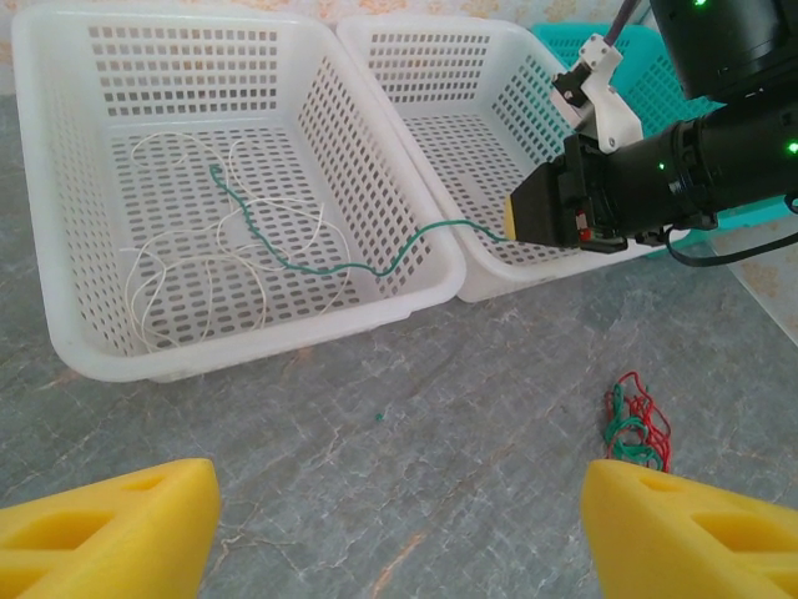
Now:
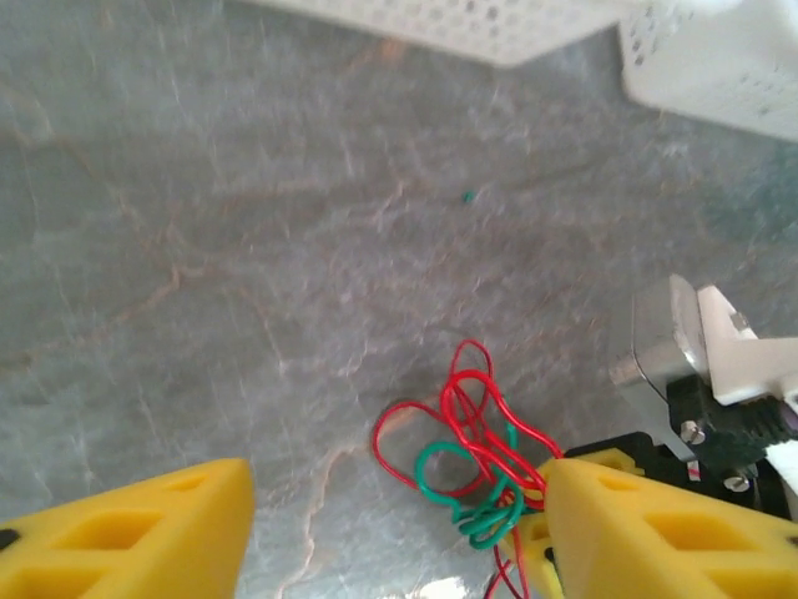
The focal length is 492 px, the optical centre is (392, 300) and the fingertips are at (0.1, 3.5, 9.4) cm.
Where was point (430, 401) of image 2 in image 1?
[399, 557]
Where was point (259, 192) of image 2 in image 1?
[256, 474]
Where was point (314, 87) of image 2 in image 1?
[268, 397]
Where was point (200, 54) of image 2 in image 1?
[200, 411]
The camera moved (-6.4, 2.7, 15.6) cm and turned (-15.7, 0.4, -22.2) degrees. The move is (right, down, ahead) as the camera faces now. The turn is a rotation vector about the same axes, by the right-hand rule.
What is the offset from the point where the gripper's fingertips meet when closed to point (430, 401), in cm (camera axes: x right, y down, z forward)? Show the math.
Same point in image 1: (399, 557)
Lens distortion: small
Without the rotation = (399, 557) rotated by (15.7, -0.4, 22.2) degrees = (331, 391)
Disparity in x = 331 - 430 = -99 px
Pixels from centre = 331 - 392 = -61 px
Depth = (focal length × move right - pixels from centre × move ahead) / disparity = (492 × (-6.4) - (-61) × 15.6) / (-99) = (-3148.8 - (-951.6)) / (-99) = -2197.2 / (-99) = 22.2 cm
Right of the camera = (x - centre x) × depth / focal length = (430 - 392) × 22.2 / 492 = 1.7 cm
Down from the camera = (y - centre y) × depth / focal length = (401 - 300) × 22.2 / 492 = 4.6 cm
From the fingertips = (right, down, depth) - fingertips = (1.7, 4.6, 22.2) - (0.1, 3.5, 9.4) = (1.6, 1.1, 12.8) cm
Is that point where the fingertips would close? no
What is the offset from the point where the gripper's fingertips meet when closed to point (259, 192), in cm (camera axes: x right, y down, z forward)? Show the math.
Same point in image 1: (256, 474)
Lens distortion: small
Without the rotation = (256, 474) rotated by (15.7, -0.4, 22.2) degrees = (230, 275)
Disparity in y = 275 - 192 = 83 px
Pixels from centre = 275 - 300 = -25 px
Depth = (focal length × move down - pixels from centre × move ahead) / disparity = (492 × 2.7 - (-25) × 15.6) / 83 = (1328.4 - (-390)) / 83 = 1718.4 / 83 = 20.7 cm
Right of the camera = (x - centre x) × depth / focal length = (259 - 392) × 20.7 / 492 = -5.6 cm
Down from the camera = (y - centre y) × depth / focal length = (192 - 300) × 20.7 / 492 = -4.5 cm
From the fingertips = (right, down, depth) - fingertips = (-5.6, -4.5, 20.7) - (0.1, 3.5, 9.4) = (-5.7, -8.0, 11.3) cm
Is that point where the fingertips would close? no
